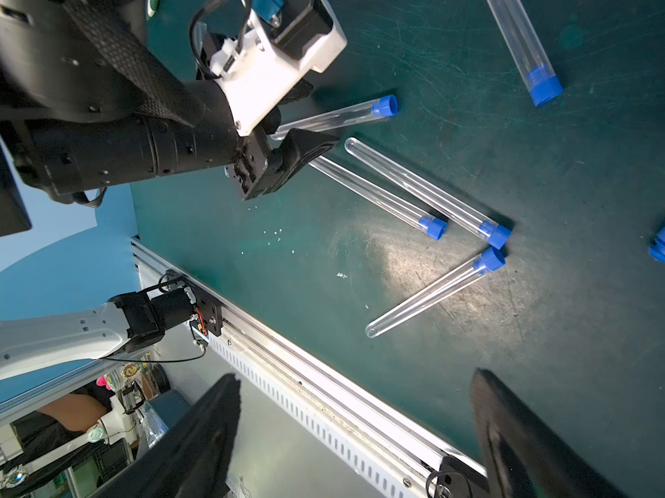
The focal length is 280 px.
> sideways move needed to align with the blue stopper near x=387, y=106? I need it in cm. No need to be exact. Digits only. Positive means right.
+3
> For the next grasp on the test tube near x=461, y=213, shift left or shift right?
right
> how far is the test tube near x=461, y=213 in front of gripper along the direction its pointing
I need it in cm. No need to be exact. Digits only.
15
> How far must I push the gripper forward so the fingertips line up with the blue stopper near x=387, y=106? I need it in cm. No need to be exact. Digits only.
19
